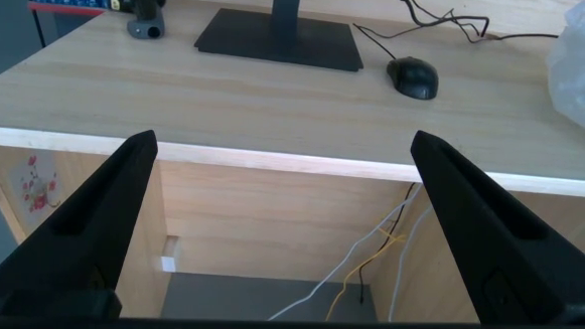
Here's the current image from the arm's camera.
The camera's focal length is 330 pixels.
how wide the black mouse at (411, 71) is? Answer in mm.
62 millimetres wide.
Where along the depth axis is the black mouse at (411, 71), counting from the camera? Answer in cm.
The black mouse at (411, 71) sits about 38.1 centimetres away.
